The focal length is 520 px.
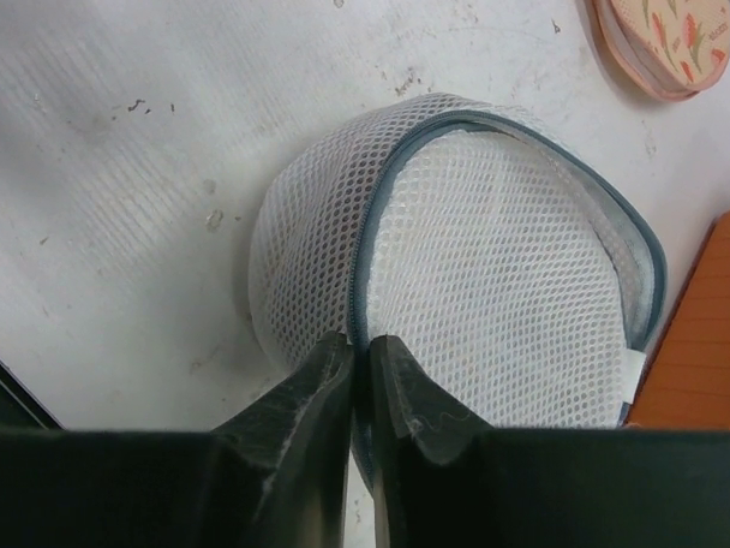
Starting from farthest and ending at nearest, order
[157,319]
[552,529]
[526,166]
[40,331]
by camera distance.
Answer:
[157,319], [40,331], [526,166], [552,529]

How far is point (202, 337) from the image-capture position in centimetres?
25.7

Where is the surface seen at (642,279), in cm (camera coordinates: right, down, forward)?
(12.1, 0.2, 22.5)

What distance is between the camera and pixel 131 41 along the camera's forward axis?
23.5 cm

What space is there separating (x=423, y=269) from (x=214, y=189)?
132 mm

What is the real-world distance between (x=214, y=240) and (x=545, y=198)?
156 mm

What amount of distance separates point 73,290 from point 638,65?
436 millimetres

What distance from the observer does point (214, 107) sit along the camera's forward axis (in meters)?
0.26

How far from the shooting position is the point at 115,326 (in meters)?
0.24

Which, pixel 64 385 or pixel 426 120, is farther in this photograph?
pixel 64 385

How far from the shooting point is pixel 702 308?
47.8 cm

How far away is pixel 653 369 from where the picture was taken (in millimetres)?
476

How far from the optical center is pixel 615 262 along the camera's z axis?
219mm

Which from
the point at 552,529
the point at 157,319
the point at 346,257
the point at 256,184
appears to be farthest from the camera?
the point at 256,184

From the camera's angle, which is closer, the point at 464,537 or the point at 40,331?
the point at 464,537

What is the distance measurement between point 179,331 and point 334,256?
0.386ft

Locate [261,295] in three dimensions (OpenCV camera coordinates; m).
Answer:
(-0.044, 0.009, 0.224)

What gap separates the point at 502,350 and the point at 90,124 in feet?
0.65

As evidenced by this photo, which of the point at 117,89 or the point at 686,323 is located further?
the point at 686,323

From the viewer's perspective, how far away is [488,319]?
19.1 centimetres

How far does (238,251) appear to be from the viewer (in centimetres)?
26.6

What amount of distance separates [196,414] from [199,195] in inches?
4.22

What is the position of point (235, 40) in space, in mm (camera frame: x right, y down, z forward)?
(-65, -117, 261)
